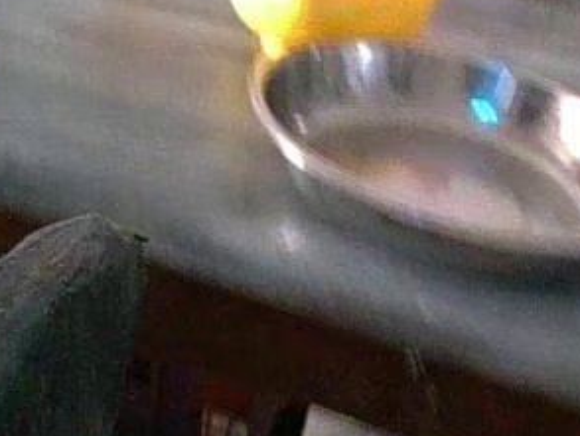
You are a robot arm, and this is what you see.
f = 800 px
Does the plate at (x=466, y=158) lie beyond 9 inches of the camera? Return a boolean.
true
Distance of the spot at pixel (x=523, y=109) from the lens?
13 inches
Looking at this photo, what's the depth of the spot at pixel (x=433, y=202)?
12 inches
